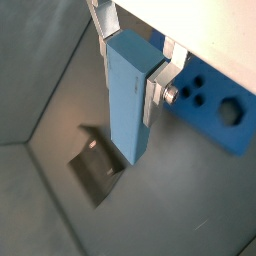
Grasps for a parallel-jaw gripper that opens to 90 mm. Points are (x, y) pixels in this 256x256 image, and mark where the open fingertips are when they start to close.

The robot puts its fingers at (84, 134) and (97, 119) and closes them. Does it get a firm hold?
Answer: No

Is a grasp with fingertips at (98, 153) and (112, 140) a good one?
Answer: Yes

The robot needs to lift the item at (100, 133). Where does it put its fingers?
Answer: [[99, 155], [111, 139]]

